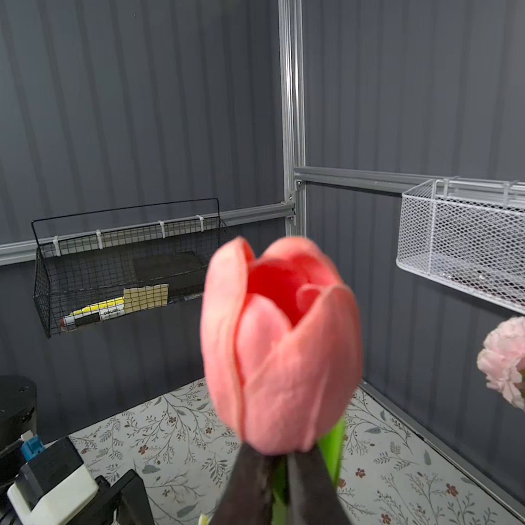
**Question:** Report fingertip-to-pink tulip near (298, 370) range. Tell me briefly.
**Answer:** About 4.0 cm from the pink tulip near (298, 370).

